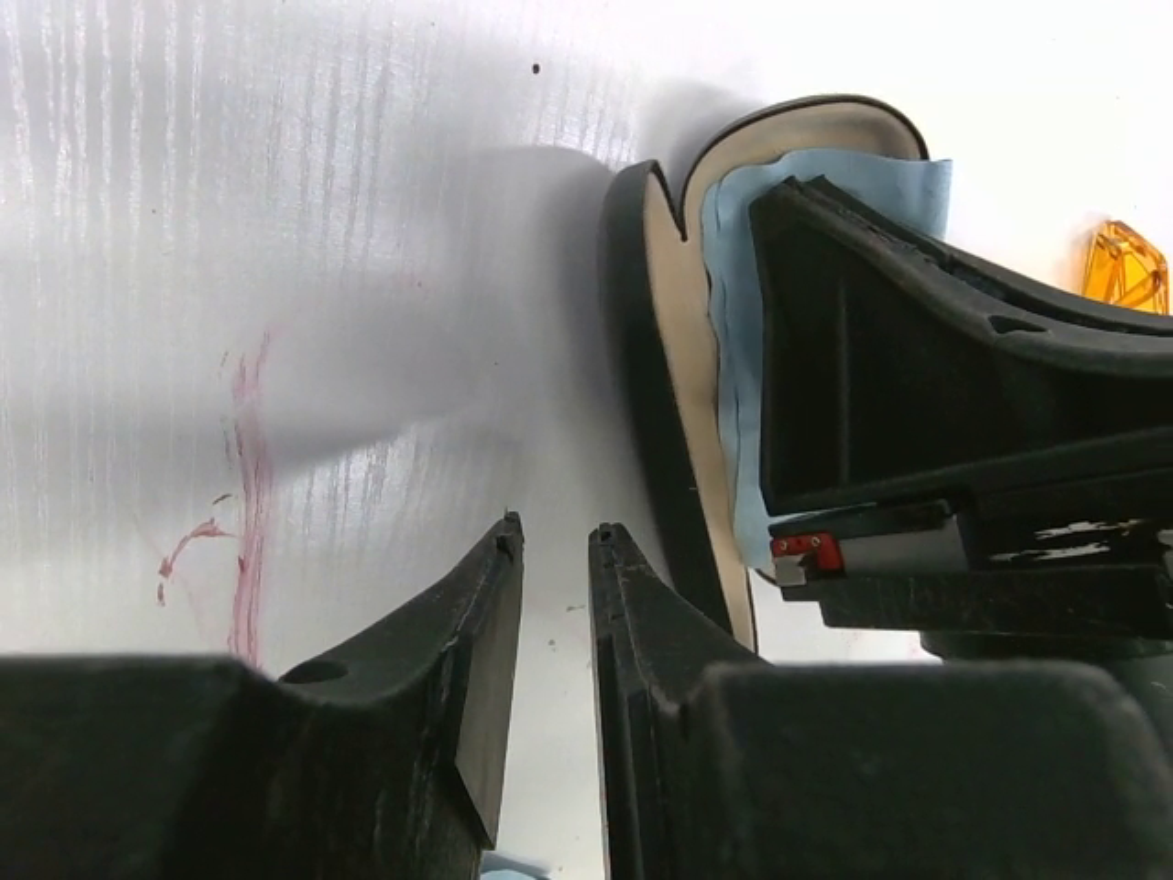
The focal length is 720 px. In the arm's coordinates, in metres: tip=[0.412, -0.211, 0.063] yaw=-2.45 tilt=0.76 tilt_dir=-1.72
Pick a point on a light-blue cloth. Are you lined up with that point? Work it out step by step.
Light-blue cloth: at (906, 191)
Going straight down, the gripper lands at: (467, 468)
Error right in the picture ≈ 0.093 m
Error up in the picture ≈ 0.065 m
Picture right, in the arm's axes = (cos(yaw), sin(yaw)) = (cos(-2.45), sin(-2.45)) = (-0.770, -0.638)
Picture up, in the arm's axes = (-sin(yaw), cos(yaw)) = (0.638, -0.770)
Move = error right × picture right + error up × picture up = 0.093 × (-0.770, -0.638) + 0.065 × (0.638, -0.770) = (-0.030, -0.109) m
Goal = tip + move = (0.412, -0.211) + (-0.030, -0.109) = (0.382, -0.320) m
Length of the move = √((-0.030)² + (-0.109)²) = 0.113 m
Lined up (within 0.02 m)? 0.113 ≥ 0.02, so no
